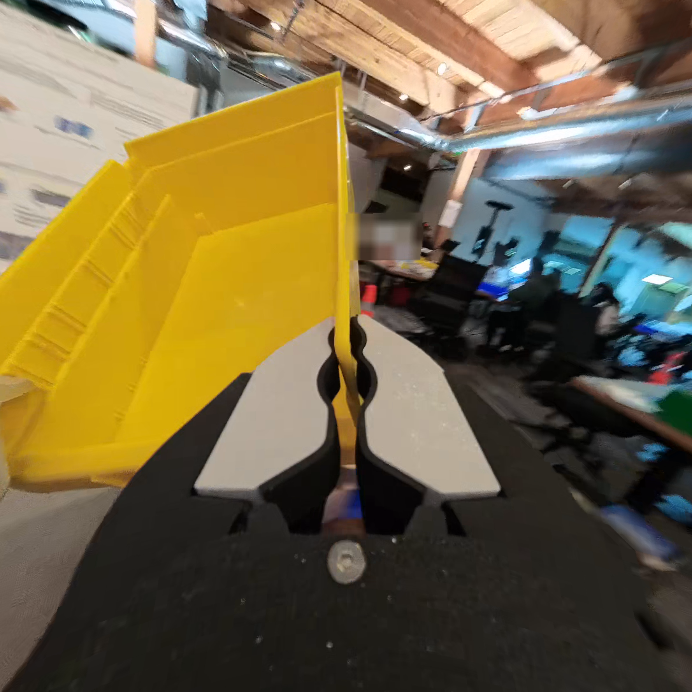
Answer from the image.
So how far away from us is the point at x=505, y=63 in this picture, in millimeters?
The point at x=505, y=63 sits about 3853 mm away.
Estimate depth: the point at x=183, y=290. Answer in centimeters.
Somewhere near 31.1 cm.
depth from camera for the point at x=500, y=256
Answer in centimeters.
The camera is 380.9 cm from the point at x=500, y=256.
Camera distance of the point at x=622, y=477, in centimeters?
Roughly 205.4 cm from the viewpoint.
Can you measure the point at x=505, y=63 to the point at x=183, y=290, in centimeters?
Estimated: 538.5 cm.
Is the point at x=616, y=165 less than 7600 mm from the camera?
Yes
